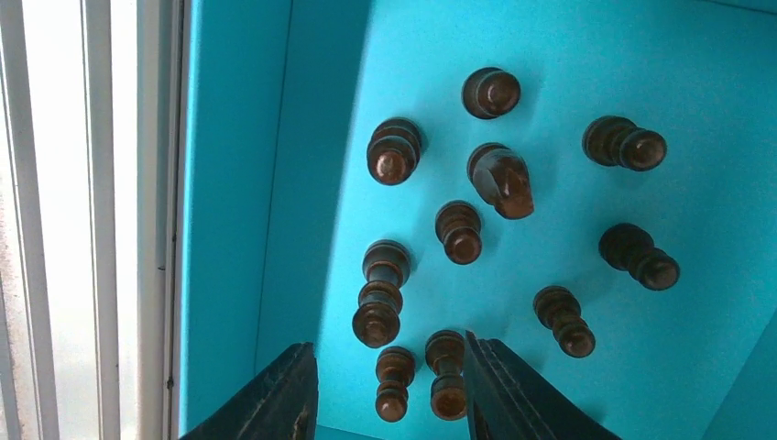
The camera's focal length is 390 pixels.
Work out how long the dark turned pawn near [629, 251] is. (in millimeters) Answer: 27 mm.
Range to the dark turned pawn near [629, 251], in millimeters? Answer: 125 mm.
